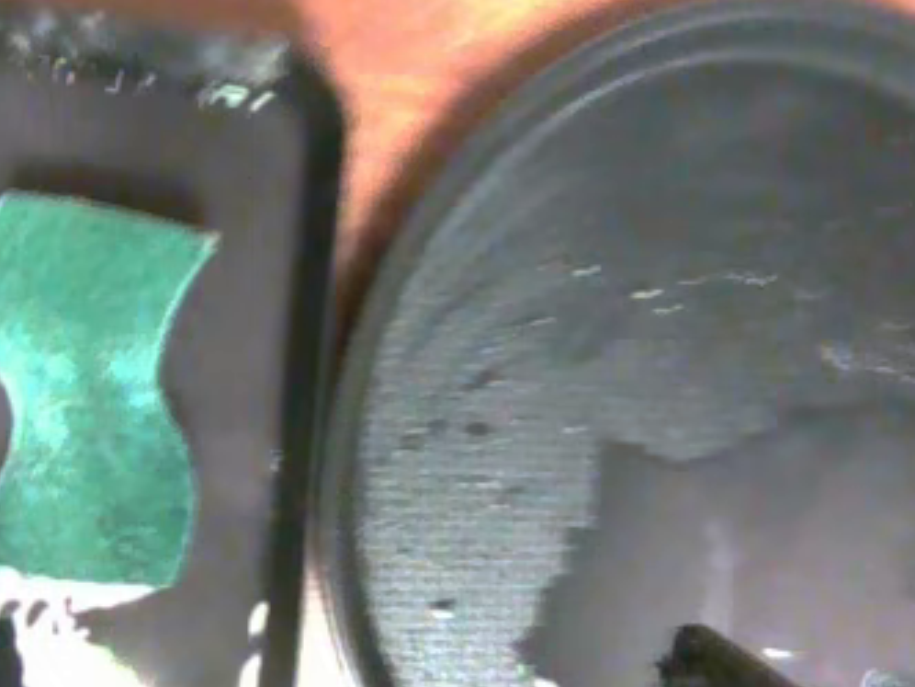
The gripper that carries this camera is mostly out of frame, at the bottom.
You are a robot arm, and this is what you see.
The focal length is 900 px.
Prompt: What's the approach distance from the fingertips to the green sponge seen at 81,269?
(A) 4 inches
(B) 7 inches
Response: (B) 7 inches

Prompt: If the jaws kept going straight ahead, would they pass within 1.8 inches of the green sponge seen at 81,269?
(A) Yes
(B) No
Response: (B) No

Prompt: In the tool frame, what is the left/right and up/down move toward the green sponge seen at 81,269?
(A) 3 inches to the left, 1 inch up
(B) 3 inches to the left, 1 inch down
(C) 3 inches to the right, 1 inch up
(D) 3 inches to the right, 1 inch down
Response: (B) 3 inches to the left, 1 inch down

